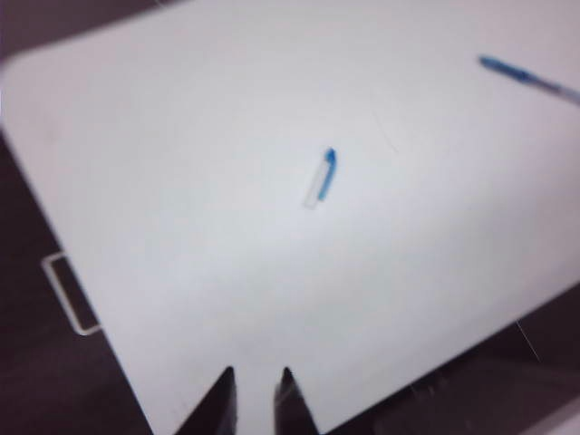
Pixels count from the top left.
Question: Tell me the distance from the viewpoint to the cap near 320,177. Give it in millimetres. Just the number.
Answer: 417

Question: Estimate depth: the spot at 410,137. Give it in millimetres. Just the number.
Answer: 426

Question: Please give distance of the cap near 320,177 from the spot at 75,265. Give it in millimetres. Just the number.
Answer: 250

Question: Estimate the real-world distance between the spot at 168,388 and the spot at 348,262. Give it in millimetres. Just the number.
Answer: 206

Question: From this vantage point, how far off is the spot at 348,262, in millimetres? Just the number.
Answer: 409

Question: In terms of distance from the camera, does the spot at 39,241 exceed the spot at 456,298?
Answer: yes

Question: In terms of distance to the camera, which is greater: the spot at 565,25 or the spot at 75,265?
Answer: spot at 565,25

